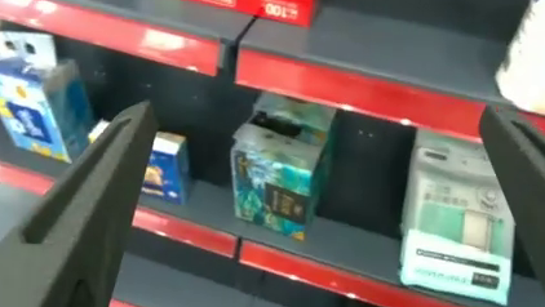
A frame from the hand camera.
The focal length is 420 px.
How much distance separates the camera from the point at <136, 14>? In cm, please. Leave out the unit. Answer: 47.6
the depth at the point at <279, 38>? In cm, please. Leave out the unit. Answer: 47.0
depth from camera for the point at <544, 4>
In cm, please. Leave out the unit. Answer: 35.8
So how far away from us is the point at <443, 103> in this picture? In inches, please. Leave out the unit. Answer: 16.7
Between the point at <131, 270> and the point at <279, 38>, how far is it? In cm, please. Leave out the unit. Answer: 74.6
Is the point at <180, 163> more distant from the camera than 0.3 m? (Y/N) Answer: Y
